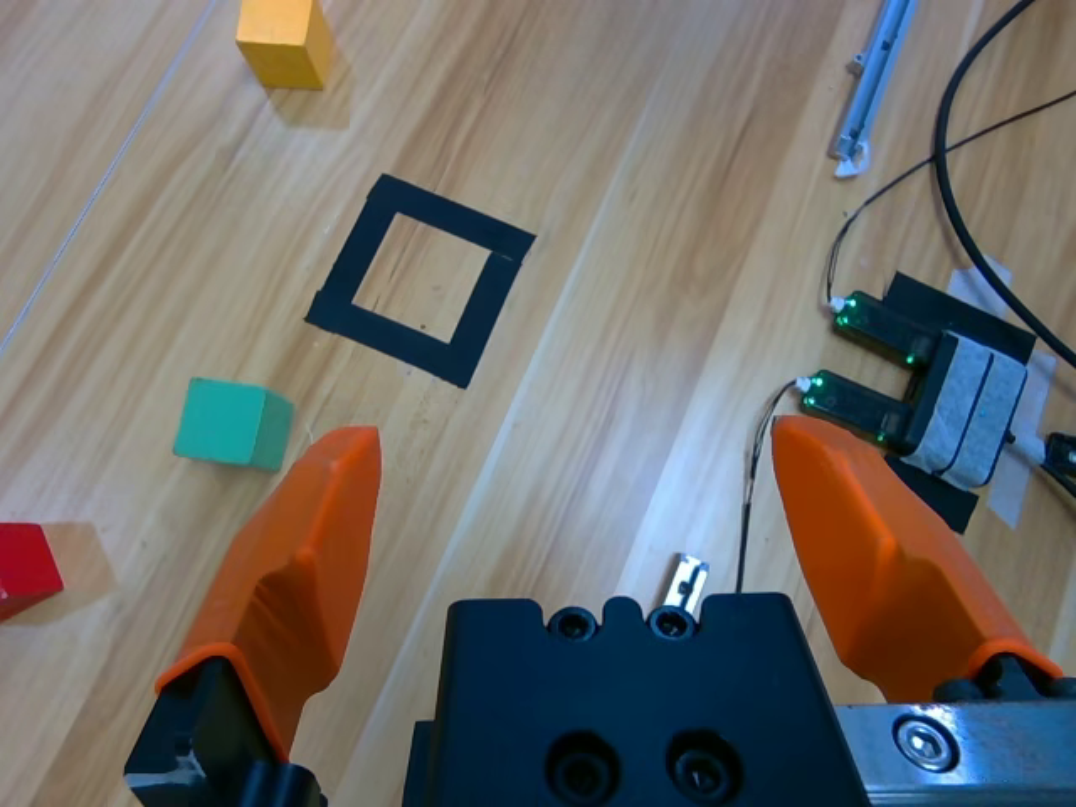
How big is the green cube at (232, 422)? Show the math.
Actual size ~ 5.5 cm
Endpoints: (182, 414), (290, 433)
Size in the image = sqrt((290 - 182)**2 + (433 - 414)**2) = 110 px
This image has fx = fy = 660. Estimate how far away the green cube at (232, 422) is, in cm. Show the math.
Distance from the camera = focal length * actual size / size in the image = 660 * 5.5 / 110 = 33.0 cm
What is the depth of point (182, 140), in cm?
40.5
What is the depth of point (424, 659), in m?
0.35
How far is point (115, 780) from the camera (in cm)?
33.4
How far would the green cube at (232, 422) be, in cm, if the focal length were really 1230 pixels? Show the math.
Distance from the camera = focal length * actual size / size in the image = 1230 * 5.5 / 110 = 61.5 cm
